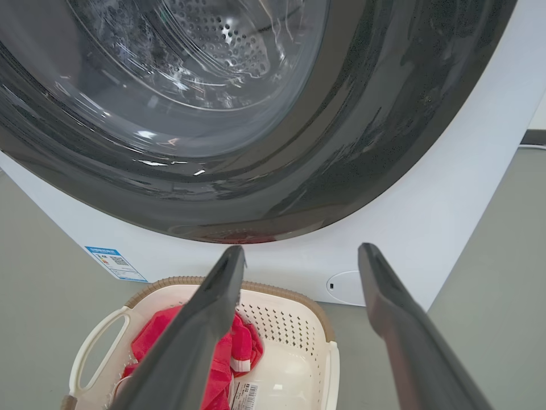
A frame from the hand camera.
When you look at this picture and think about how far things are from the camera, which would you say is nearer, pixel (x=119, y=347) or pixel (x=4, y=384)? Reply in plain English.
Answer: The nearer one is pixel (x=119, y=347).
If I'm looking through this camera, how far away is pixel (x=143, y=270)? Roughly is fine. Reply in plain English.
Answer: Maybe 0.55 meters.
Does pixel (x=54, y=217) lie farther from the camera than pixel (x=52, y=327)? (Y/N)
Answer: N
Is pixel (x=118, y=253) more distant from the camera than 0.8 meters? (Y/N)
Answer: N
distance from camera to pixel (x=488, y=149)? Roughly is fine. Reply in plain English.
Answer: Close to 0.21 meters.
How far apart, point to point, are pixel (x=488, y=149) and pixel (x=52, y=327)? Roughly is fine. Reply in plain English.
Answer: About 0.78 meters, straight-line.
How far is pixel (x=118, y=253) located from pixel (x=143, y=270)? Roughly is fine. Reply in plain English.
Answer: Best guess: 0.06 meters.
